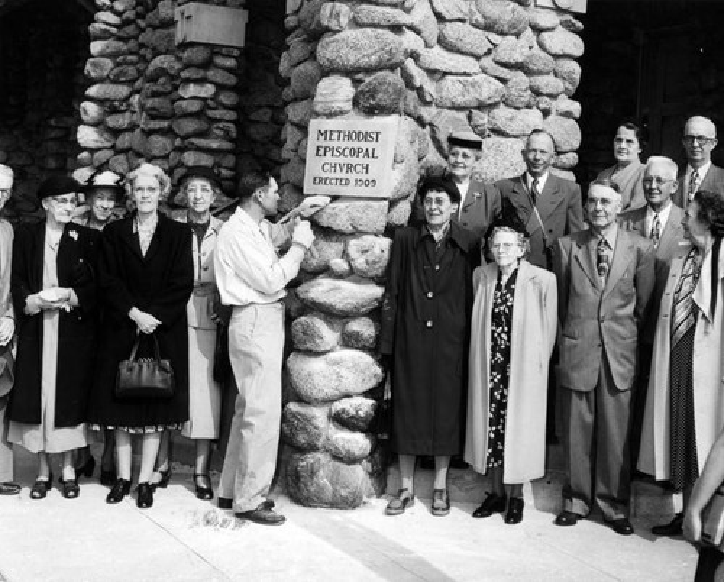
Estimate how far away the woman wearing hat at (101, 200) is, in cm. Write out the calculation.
Edge pixels: (112, 171), (91, 228)
True size ≈ 35.3 cm
Apparent size = √((112 − 91)² + (228 − 171)²) = 61 px
Focal length ≈ 1040 px
Depth = focal length × true size ÷ apparent size = 1040 × 35.3 ÷ 61 = 601.8 cm
